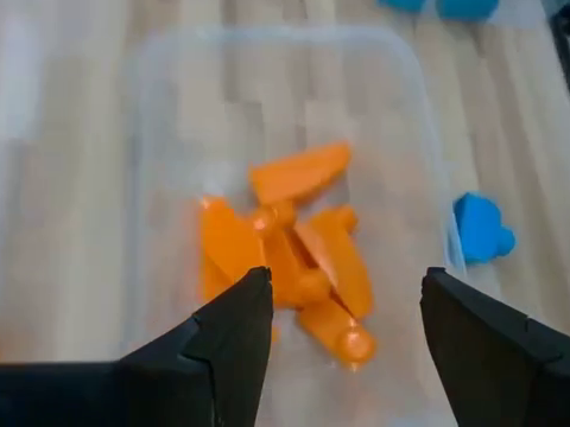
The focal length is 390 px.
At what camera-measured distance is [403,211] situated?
377 mm

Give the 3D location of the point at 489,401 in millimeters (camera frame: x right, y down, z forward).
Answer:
(39, 35, 69)

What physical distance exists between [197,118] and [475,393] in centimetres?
37.1

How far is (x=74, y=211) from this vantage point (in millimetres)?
362

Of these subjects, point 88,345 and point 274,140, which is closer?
point 88,345

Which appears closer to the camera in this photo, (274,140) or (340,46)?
(274,140)

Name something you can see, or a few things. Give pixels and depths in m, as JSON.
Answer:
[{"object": "orange blocks", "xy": [291, 256], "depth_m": 0.318}]

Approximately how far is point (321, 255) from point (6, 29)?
0.40 meters

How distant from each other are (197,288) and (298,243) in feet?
0.33

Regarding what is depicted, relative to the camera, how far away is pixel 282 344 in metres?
0.34

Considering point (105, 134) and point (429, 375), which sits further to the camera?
point (105, 134)

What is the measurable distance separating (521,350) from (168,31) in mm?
457

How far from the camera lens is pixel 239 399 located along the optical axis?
0.07m

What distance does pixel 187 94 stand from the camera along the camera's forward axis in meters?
0.40

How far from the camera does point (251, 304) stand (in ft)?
0.26

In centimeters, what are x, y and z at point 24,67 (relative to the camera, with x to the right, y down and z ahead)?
(-26.0, -14.7, 40.3)

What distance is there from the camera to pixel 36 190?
0.37m

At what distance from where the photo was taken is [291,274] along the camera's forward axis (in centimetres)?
30.9
